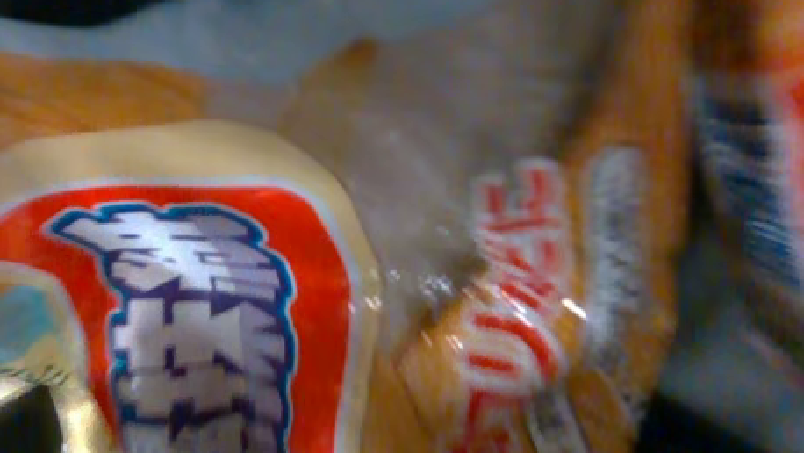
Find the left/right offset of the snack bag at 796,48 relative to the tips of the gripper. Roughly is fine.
Right 0.05 m
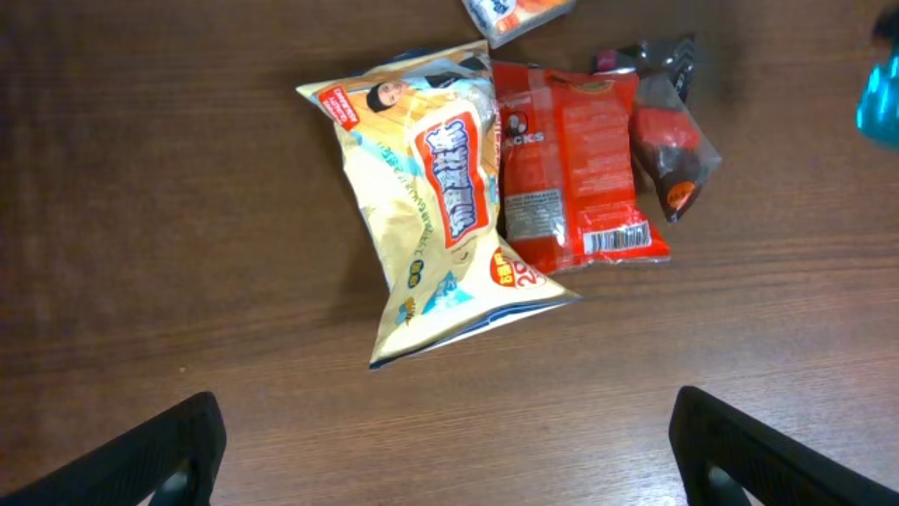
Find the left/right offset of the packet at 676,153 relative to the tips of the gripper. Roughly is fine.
Right 0.16 m
